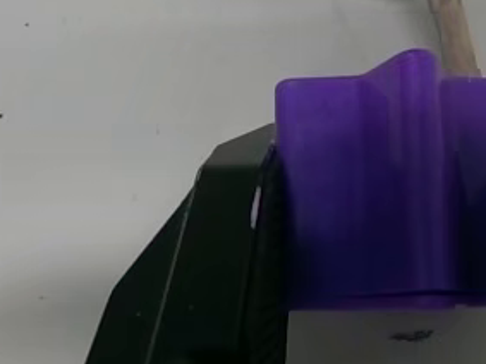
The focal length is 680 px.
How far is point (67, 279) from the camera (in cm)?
9.7
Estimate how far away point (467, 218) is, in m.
0.079
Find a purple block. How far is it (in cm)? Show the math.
Position in the image: (402, 155)
Edge pixels: (397, 56), (411, 308)
Apparent span = sqrt((411 - 397)^2 + (308 - 56)^2) = 252 px
True span ≈ 2.9 cm
Depth = focal length * true span / apparent span = 680 * 2.9 / 252 = 7.8 cm
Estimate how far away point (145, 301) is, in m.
0.064
